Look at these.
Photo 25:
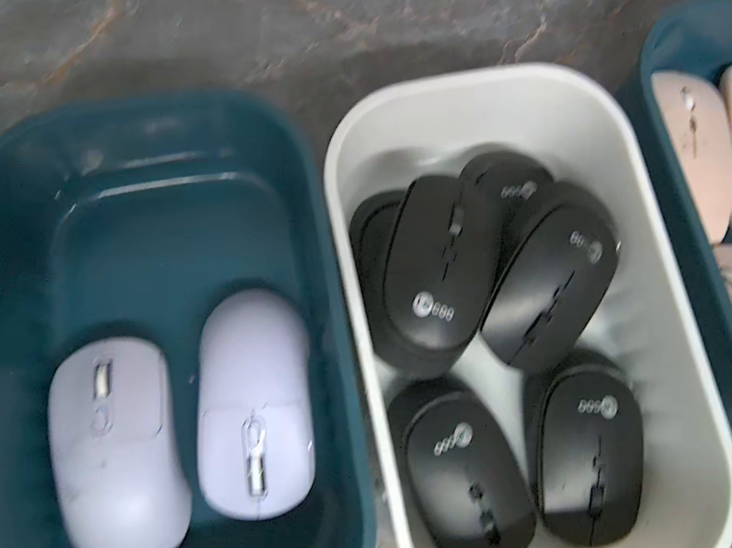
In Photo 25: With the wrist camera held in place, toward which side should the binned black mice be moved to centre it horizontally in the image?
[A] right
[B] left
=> B
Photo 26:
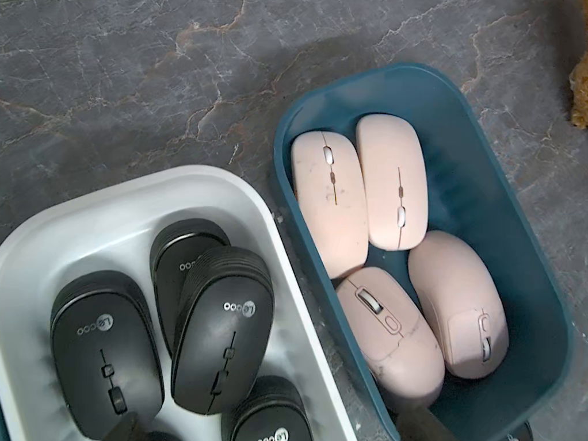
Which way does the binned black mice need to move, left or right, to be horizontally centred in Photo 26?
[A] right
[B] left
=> A
